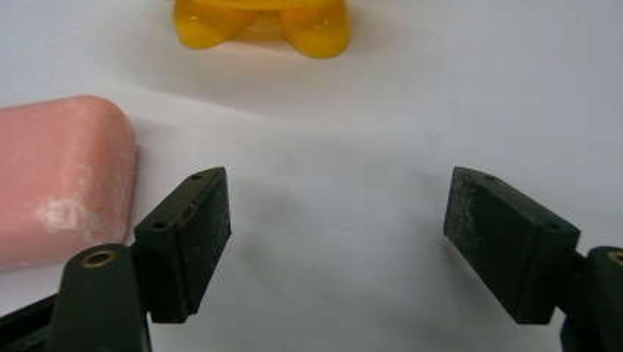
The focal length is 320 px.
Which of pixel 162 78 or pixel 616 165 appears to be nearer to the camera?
pixel 616 165

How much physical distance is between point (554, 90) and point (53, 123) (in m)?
0.194

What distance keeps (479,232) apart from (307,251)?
0.054 m

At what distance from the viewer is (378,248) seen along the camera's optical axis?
109 millimetres

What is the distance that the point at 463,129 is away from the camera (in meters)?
0.130

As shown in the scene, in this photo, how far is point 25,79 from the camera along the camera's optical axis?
156 mm

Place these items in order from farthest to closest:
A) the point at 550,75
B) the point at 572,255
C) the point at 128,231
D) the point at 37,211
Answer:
the point at 550,75 > the point at 128,231 > the point at 37,211 > the point at 572,255

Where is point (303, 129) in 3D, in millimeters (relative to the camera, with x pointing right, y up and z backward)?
(-3, 20, -133)

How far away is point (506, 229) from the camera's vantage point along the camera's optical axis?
0.071m

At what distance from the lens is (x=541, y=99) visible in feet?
0.444

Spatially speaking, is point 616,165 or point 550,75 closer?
point 616,165

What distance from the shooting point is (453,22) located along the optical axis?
160mm

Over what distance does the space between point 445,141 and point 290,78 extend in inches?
2.90

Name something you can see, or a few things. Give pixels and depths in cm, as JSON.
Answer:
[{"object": "soap bar", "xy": [63, 172], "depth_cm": 9.6}]

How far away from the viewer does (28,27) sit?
6.90 inches

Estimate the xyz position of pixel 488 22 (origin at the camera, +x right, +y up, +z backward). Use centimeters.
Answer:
(8.9, 7.7, -15.9)

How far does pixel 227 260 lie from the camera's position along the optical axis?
10.9 centimetres

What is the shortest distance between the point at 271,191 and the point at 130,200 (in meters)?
0.052
